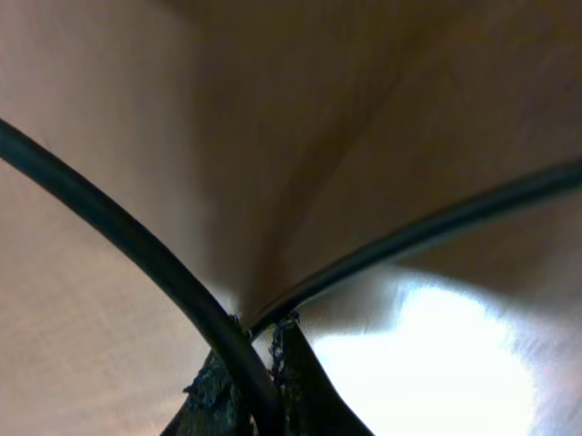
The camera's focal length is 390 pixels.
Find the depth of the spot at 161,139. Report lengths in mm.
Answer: Approx. 92 mm.
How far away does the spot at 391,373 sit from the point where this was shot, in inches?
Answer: Approx. 4.1 in.
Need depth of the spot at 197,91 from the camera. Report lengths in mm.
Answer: Approx. 87 mm.
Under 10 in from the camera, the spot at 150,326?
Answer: Yes.
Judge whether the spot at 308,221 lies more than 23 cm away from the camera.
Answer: No.
